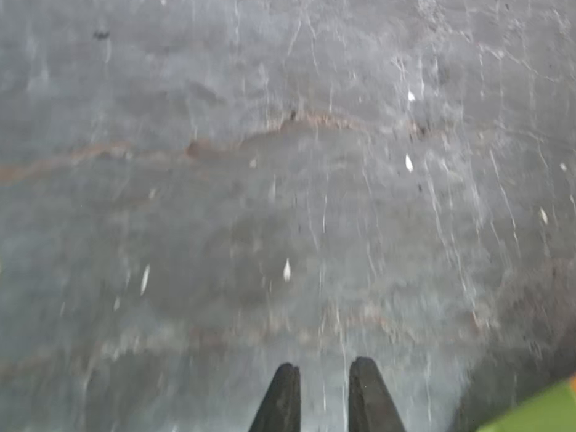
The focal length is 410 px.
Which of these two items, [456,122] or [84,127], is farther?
[456,122]

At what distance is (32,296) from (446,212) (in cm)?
12.9

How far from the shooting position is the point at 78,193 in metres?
0.112

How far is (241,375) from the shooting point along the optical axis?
12.4cm

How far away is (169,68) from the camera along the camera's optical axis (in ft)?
0.394

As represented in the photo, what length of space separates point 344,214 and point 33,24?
0.330 feet

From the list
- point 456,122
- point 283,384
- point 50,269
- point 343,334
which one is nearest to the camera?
point 283,384

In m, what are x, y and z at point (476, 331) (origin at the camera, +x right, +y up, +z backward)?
(0.070, -0.039, -0.154)

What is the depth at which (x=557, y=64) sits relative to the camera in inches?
7.16

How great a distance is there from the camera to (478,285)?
0.156 m

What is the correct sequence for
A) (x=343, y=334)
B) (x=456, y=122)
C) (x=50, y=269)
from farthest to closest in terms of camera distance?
1. (x=456, y=122)
2. (x=343, y=334)
3. (x=50, y=269)

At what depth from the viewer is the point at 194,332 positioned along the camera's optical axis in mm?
120

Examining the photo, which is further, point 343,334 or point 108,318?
point 343,334

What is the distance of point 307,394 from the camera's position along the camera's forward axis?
13.1cm

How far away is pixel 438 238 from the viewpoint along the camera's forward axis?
15.1cm

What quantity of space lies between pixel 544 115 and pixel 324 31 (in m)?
0.113

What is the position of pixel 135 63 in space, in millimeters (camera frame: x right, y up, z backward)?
(-43, 41, -117)

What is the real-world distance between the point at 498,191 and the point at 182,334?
12.8 cm

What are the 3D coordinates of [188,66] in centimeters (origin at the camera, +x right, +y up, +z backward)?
(-2.9, 4.2, -12.2)

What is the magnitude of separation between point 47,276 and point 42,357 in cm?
1.7

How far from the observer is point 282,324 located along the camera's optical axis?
5.06 inches

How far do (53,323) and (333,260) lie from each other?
76mm

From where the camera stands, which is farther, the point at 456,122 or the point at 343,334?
the point at 456,122
